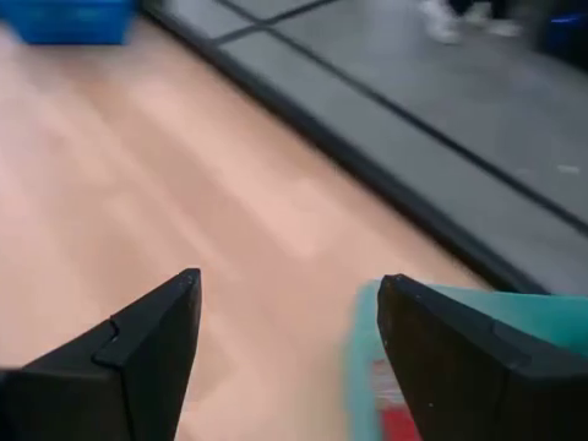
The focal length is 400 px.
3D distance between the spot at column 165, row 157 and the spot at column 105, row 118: 9 cm
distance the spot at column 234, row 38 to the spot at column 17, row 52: 152 cm
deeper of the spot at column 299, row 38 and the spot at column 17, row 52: the spot at column 299, row 38
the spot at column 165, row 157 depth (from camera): 37 cm
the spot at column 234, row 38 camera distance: 180 cm
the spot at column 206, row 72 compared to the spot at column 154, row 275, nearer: the spot at column 154, row 275
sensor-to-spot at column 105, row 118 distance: 39 cm
